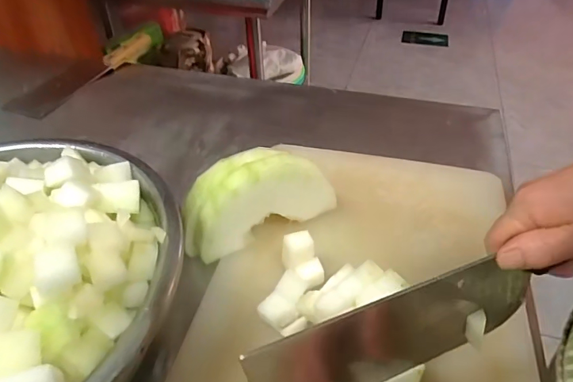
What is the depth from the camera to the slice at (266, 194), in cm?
49.7
